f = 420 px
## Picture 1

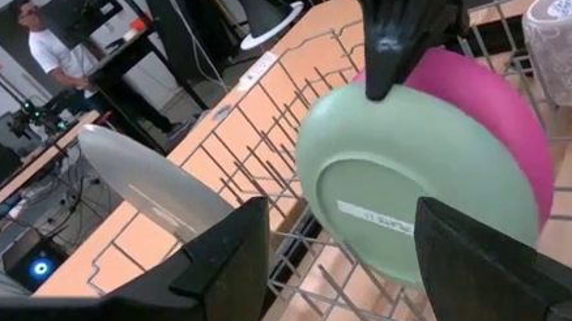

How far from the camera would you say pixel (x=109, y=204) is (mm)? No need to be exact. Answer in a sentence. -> Along the camera's viewing axis, pixel (x=109, y=204) is 3351 millimeters out.
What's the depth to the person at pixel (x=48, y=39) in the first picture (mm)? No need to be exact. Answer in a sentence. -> The person at pixel (x=48, y=39) in the first picture has a depth from the camera of 2979 millimeters.
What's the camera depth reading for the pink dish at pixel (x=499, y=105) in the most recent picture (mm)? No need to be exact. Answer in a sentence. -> The pink dish at pixel (x=499, y=105) in the most recent picture lies at roughly 265 millimeters from the camera.
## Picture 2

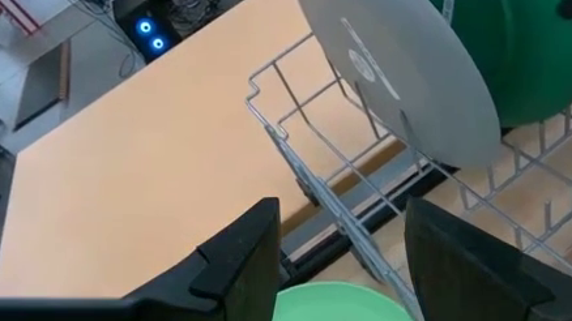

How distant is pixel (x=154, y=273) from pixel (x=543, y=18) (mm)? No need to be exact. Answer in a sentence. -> Measured in 3D, the distance from pixel (x=543, y=18) to pixel (x=154, y=273) is 541 millimeters.
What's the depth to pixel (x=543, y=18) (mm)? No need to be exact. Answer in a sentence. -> Seen from the camera, pixel (x=543, y=18) lies at a depth of 296 millimeters.
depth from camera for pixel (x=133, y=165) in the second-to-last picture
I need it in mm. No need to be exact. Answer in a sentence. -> The distance from the camera to pixel (x=133, y=165) in the second-to-last picture is 391 millimeters.
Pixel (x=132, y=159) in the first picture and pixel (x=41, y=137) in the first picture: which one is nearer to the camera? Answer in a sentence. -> Looking at pixel (x=132, y=159) in the first picture and pixel (x=41, y=137) in the first picture, what sits nearer the lens is pixel (x=132, y=159) in the first picture.
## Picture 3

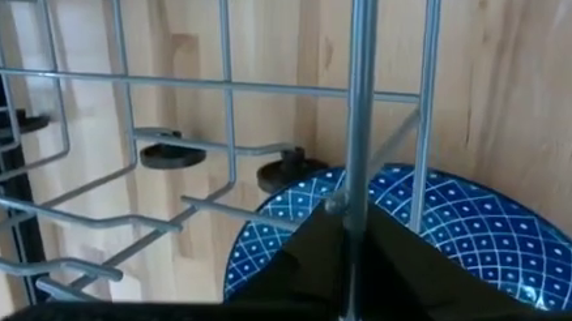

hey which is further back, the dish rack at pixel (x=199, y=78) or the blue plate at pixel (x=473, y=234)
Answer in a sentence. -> Depth comparison of the dish rack at pixel (x=199, y=78) and the blue plate at pixel (x=473, y=234): the farther is the dish rack.
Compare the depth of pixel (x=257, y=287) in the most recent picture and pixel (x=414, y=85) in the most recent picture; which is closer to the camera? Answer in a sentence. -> Of pixel (x=414, y=85) in the most recent picture and pixel (x=257, y=287) in the most recent picture, the one nearer the lens is pixel (x=257, y=287) in the most recent picture.
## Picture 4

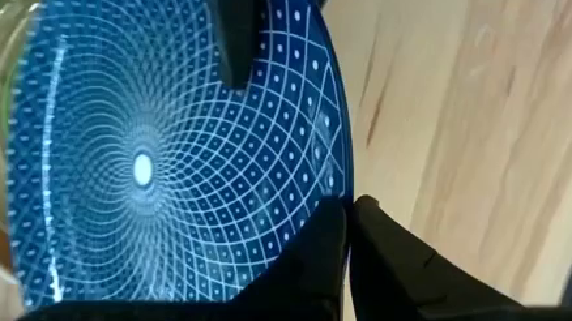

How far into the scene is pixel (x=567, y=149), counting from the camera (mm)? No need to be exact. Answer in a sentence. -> The range from the camera to pixel (x=567, y=149) is 228 millimeters.
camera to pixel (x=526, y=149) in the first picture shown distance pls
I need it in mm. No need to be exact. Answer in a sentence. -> In camera coordinates, pixel (x=526, y=149) in the first picture shown has a depth of 262 millimeters.
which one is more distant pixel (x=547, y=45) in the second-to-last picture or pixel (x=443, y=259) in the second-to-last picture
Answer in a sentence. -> Comparing pixel (x=443, y=259) in the second-to-last picture and pixel (x=547, y=45) in the second-to-last picture, the more distant object is pixel (x=547, y=45) in the second-to-last picture.
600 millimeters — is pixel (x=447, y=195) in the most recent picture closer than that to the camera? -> Yep
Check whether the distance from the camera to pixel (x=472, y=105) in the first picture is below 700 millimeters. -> Yep
